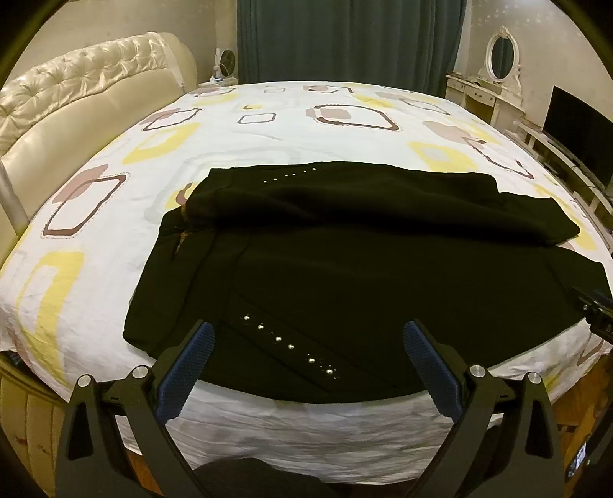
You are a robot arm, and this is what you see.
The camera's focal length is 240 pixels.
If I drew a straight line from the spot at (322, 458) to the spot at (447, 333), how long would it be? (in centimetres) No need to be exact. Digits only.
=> 15
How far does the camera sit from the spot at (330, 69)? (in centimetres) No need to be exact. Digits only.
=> 212
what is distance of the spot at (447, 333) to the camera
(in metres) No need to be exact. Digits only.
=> 0.18
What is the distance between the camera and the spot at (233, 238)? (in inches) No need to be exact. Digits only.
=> 10
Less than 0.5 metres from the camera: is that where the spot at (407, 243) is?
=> yes
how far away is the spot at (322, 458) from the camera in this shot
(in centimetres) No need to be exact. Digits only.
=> 12
